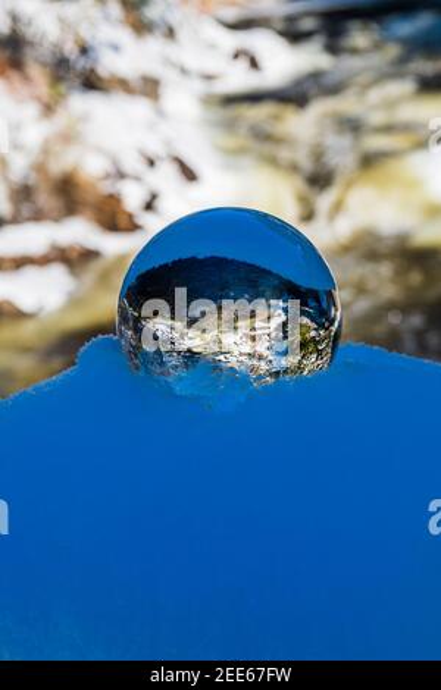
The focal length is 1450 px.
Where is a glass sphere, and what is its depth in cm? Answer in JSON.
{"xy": [230, 300], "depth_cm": 51.1}
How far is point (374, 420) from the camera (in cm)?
51.0
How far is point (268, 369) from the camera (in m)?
0.516
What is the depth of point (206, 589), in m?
0.457
